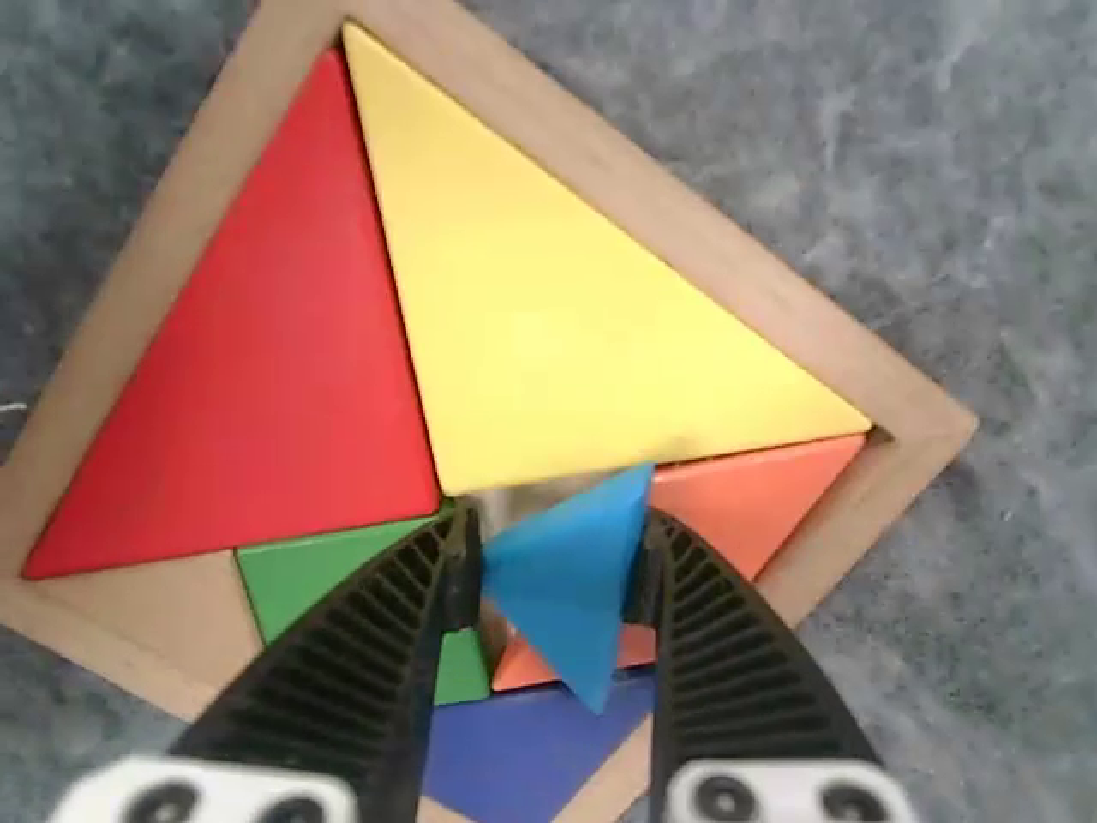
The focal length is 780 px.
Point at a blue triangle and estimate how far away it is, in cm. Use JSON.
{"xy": [557, 592], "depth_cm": 11.9}
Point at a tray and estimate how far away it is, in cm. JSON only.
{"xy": [917, 420], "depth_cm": 13.0}
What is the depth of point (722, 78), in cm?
11.6
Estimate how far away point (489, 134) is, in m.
0.114
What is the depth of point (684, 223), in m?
0.121
